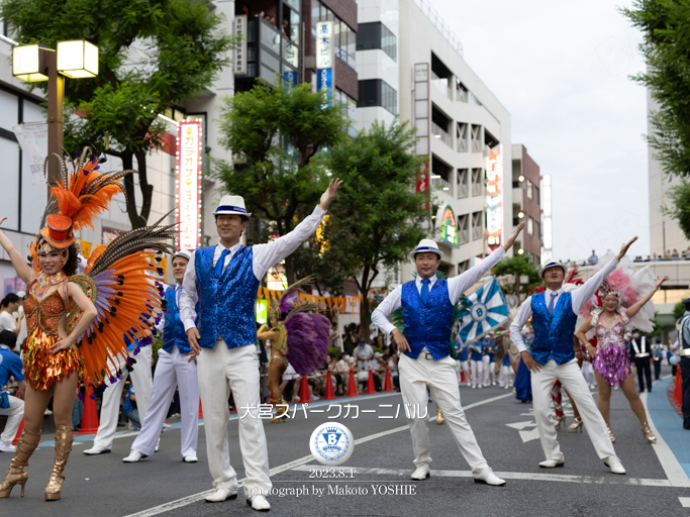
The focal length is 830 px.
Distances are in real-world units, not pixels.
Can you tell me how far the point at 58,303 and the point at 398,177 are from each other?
25.4 metres

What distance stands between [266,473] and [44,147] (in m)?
8.08

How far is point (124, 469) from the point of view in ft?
25.6

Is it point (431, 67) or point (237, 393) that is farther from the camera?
point (431, 67)

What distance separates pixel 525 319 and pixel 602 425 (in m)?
1.32

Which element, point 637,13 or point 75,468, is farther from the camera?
point 637,13

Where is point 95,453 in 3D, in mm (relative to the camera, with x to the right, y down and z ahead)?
(-2714, 2126, 8964)

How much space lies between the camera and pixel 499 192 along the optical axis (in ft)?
212

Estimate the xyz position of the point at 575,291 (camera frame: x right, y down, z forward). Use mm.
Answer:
(2231, 318, 8061)

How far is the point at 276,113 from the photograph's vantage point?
24.8 metres

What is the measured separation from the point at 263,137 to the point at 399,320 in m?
14.5

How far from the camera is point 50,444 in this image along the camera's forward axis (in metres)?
10.3

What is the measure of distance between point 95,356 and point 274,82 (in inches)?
1063

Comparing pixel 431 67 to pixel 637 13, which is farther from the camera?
pixel 431 67

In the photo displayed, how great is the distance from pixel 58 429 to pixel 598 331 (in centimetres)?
679

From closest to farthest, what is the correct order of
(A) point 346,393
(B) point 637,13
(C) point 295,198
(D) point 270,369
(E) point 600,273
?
(E) point 600,273 < (D) point 270,369 < (B) point 637,13 < (A) point 346,393 < (C) point 295,198

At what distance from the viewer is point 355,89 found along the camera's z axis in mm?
43108

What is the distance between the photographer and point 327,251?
31.2 metres

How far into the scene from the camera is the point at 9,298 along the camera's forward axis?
13381 millimetres

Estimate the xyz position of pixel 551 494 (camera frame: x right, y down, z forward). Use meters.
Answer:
(1.59, 1.82, 6.40)

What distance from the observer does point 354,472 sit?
7.29m

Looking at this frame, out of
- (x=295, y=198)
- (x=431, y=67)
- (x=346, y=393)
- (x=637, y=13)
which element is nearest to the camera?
(x=637, y=13)

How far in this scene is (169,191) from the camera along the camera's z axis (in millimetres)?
28248
